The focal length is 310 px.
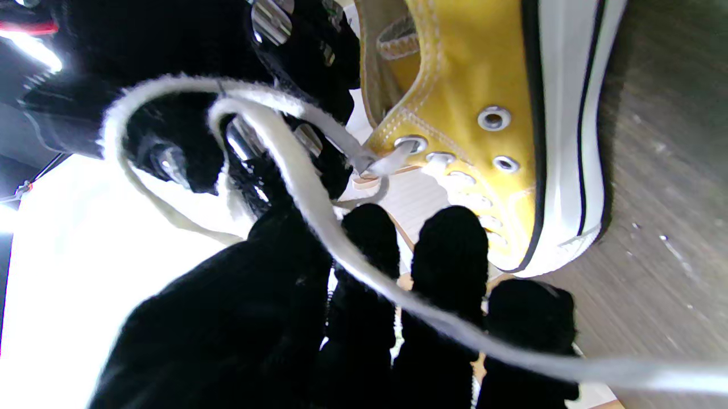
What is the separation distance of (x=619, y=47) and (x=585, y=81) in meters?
0.012

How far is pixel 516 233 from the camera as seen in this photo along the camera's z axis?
13.8 cm

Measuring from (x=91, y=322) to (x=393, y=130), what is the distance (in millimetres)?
785

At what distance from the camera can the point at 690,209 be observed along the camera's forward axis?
0.094 metres

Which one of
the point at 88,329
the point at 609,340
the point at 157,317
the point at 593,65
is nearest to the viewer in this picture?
the point at 157,317

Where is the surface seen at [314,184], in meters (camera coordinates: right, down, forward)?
(-0.012, -0.011, 0.095)

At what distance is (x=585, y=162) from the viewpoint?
11.5 cm

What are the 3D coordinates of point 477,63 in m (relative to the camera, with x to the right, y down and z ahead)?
(0.032, -0.041, 0.080)

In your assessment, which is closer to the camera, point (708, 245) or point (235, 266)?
point (235, 266)

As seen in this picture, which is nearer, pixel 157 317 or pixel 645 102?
pixel 157 317

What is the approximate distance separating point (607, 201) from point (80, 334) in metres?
0.858

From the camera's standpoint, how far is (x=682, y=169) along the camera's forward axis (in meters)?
0.089

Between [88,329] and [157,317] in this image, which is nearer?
[157,317]

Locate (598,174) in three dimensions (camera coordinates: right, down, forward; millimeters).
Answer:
(97, -18, 121)

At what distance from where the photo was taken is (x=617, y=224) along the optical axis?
0.134 metres

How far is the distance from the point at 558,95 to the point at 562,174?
0.116 feet

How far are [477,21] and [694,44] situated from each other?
48 millimetres

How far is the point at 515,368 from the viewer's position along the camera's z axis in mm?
79

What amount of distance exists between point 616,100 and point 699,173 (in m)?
0.031

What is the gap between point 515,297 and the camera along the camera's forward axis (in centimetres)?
8.6

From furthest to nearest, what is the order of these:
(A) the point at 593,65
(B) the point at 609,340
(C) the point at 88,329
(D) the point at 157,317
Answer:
(C) the point at 88,329 > (B) the point at 609,340 > (A) the point at 593,65 > (D) the point at 157,317

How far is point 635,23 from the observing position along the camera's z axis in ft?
0.256

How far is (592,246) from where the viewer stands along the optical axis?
0.165 meters
